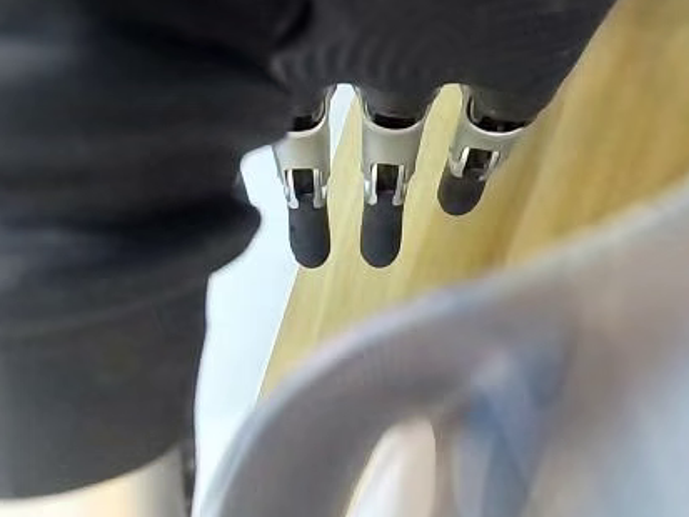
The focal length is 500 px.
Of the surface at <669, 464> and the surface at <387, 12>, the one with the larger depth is the surface at <669, 464>.
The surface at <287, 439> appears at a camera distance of 13.4 cm.
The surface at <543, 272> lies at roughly 13.2 cm from the camera.
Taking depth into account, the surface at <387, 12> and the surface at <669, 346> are 10.1 cm apart.
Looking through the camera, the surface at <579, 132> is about 15.0 cm away.
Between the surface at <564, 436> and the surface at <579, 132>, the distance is 8.7 cm.
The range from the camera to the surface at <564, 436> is 13.1 cm.
